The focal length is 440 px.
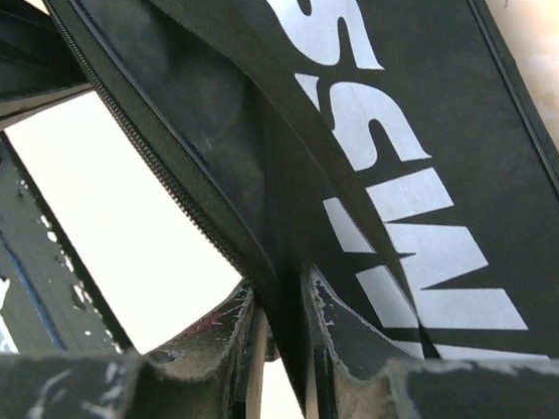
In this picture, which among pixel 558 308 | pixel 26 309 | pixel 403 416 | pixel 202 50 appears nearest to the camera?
pixel 403 416

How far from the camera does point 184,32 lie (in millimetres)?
158

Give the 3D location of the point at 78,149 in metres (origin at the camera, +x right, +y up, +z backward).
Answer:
(-0.175, 0.053, -0.385)

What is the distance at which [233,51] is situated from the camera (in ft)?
0.546

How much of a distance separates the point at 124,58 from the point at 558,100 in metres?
0.207

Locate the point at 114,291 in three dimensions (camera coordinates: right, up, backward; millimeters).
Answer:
(-141, -71, -375)

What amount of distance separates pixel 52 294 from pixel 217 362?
0.399 m

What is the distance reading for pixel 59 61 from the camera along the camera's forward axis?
19.9cm

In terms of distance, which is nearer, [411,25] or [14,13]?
[14,13]

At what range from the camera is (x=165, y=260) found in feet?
1.136

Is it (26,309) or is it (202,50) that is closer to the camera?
(202,50)

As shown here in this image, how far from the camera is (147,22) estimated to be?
0.493ft

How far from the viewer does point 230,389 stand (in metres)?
0.075

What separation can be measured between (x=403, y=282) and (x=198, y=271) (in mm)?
182

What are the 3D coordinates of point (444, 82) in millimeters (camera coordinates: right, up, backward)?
(83, 63, -214)

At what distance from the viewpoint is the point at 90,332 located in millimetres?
388

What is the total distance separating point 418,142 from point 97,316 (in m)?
0.313

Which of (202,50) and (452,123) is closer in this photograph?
(202,50)

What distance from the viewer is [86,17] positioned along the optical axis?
13.9 centimetres

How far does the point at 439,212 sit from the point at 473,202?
0.017m

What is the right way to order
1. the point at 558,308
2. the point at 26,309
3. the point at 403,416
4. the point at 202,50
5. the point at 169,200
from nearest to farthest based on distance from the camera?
1. the point at 403,416
2. the point at 202,50
3. the point at 558,308
4. the point at 169,200
5. the point at 26,309

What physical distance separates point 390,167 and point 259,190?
82 millimetres

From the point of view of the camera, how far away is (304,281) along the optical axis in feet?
0.422
